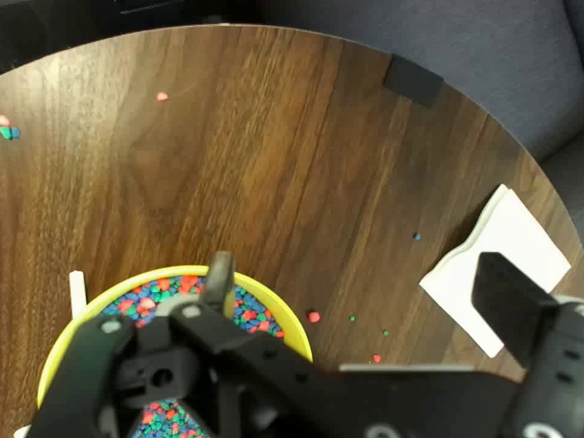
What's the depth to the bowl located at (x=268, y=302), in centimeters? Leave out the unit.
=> 30.5
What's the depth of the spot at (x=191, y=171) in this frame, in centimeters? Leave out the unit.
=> 32.8
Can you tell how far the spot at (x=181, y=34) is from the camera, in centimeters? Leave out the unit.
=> 30.8
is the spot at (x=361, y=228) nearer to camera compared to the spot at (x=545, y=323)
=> No
